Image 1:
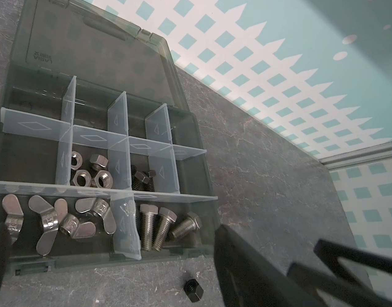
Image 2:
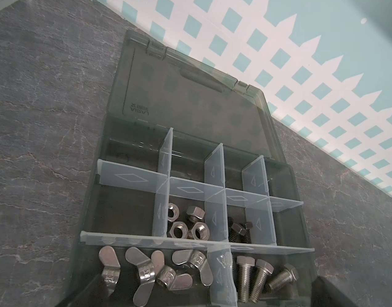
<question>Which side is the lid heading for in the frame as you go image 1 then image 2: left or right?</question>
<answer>Right.</answer>
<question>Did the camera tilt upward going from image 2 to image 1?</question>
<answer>No.</answer>
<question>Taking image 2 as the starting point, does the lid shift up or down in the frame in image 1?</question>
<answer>Up.</answer>
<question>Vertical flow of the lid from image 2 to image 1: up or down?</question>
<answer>Up.</answer>
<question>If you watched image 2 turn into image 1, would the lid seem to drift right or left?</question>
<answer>Left.</answer>
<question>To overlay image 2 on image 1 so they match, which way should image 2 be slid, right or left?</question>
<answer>Left.</answer>
